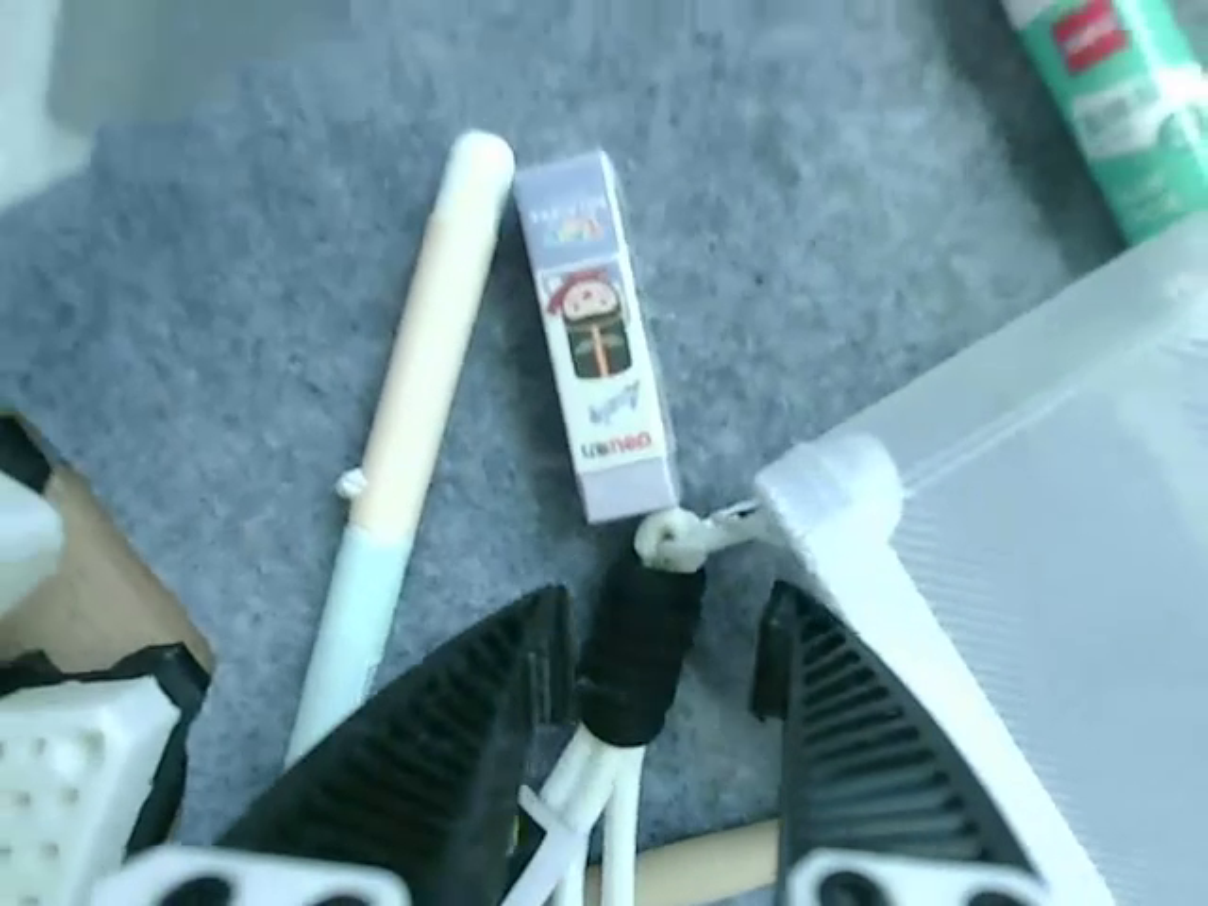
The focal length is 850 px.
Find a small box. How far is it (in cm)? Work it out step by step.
Location: (606, 372)
Edge pixels: (559, 161), (636, 513)
Apparent span = sqrt((636 - 559)**2 + (513 - 161)**2) = 360 px
Actual span ~ 6.0 cm
Distance from the camera = focal length * actual span / apparent span = 850 * 6.0 / 360 = 14.2 cm
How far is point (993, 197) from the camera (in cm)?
15.2
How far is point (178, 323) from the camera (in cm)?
16.0
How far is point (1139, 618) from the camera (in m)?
0.152
